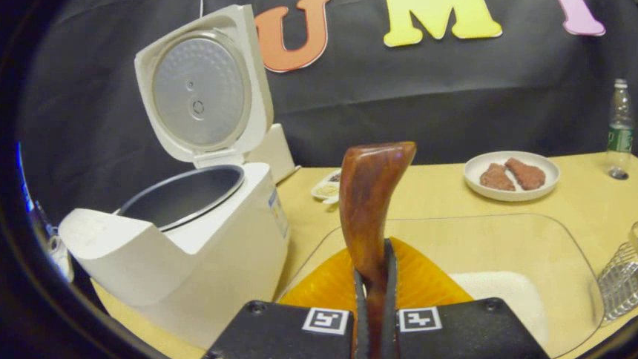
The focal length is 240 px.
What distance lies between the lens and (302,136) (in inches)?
29.25

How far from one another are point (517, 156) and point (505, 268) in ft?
1.139

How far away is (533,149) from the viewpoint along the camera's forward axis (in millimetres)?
462

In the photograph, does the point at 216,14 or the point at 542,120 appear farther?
the point at 542,120

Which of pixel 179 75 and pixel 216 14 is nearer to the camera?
pixel 216 14

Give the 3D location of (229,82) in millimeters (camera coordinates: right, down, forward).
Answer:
(-131, -142, 285)

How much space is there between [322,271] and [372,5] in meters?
0.780

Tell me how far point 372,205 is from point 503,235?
27.9cm

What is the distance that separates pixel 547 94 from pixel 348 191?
2.325 feet

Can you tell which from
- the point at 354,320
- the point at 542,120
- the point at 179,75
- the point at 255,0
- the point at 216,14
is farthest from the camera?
the point at 255,0

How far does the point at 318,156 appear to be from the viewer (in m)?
0.761

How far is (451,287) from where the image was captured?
3.24 inches

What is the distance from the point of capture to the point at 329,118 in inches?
27.71

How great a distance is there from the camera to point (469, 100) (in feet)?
1.677

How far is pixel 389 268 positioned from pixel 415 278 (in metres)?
0.015

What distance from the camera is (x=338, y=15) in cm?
56.2

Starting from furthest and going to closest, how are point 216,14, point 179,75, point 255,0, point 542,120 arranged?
point 255,0 > point 542,120 > point 179,75 > point 216,14

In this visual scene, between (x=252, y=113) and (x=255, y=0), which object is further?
(x=255, y=0)

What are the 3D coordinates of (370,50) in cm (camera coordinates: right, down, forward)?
(13.5, -42.7, 58.7)

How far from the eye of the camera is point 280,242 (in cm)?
29.4

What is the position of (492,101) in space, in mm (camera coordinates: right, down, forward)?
(461, -230, 479)

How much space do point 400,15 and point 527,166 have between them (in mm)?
592

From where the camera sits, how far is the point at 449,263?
0.240 meters
